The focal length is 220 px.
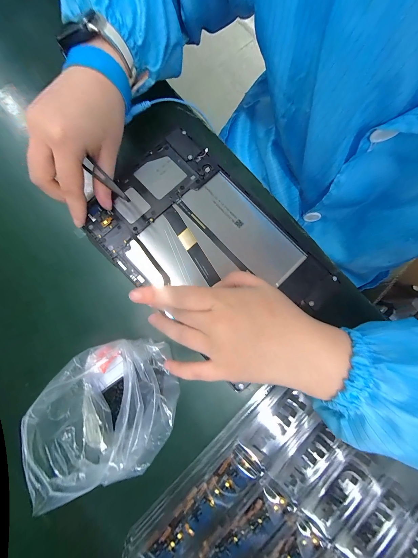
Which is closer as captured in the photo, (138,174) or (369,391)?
(369,391)

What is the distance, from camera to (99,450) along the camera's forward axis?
7.58 inches

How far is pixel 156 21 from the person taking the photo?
20.3 centimetres

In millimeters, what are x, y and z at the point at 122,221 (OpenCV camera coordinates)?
(-89, -58, 227)

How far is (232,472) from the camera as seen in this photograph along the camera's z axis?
218mm

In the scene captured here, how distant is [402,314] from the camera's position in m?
0.539

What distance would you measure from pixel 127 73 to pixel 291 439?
382 mm

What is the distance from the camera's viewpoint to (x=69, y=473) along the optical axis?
17.8cm

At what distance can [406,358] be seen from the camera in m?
0.135

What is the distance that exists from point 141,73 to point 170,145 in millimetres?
70

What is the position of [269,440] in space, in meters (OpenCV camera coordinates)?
(0.060, 0.162, 0.224)

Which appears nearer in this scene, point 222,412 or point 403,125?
point 403,125

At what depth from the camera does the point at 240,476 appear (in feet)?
0.703

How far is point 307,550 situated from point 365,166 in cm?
35.9

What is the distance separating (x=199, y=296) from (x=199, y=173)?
14.1 cm

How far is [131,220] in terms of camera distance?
0.229m

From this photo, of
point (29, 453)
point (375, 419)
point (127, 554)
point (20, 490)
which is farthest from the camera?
point (20, 490)

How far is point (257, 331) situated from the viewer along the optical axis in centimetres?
15.8

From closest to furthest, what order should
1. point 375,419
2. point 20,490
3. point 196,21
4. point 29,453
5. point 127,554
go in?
point 375,419 → point 29,453 → point 127,554 → point 196,21 → point 20,490

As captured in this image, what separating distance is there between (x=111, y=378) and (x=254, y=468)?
0.536 feet

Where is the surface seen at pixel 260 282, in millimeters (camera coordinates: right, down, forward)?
(44, 3, 188)

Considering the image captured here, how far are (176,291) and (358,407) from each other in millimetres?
145

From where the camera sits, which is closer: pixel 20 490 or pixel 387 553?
pixel 387 553
